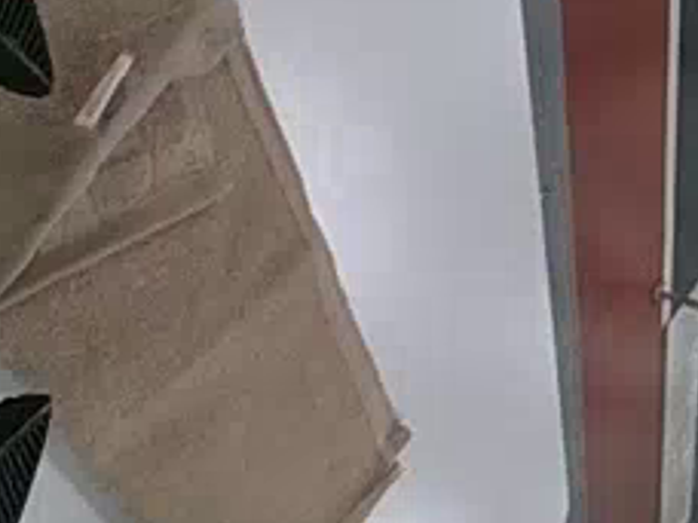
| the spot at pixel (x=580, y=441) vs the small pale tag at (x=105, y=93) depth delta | 2.67 m. |
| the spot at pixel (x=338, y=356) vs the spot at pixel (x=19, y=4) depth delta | 0.24 m. |
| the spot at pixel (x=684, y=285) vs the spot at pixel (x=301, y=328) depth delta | 3.07 m. |
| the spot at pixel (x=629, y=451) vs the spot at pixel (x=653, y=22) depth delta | 0.88 m. |
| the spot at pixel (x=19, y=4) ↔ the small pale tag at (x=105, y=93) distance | 0.10 m. |
